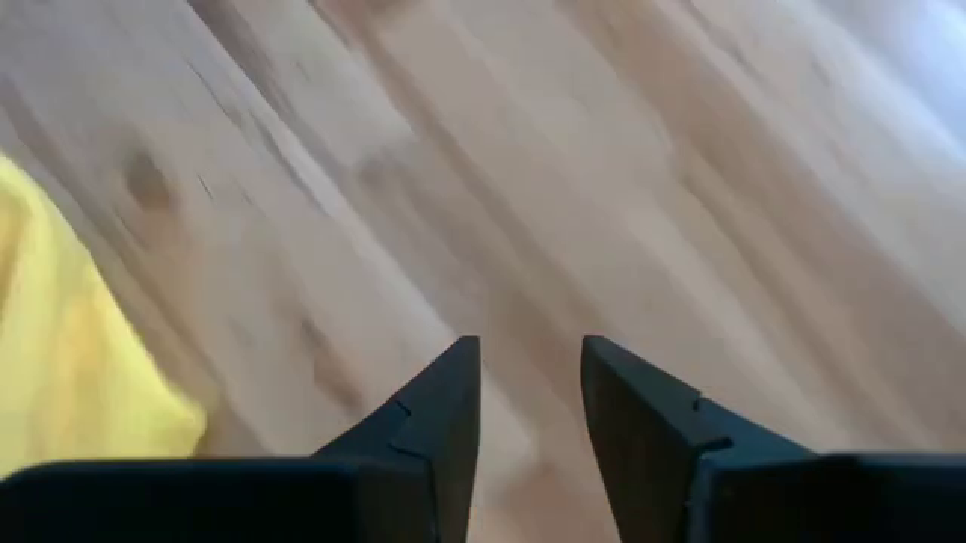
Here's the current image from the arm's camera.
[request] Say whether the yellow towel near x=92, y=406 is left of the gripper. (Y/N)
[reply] Y
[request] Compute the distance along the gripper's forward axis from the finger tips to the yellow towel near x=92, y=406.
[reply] approximately 5.7 centimeters
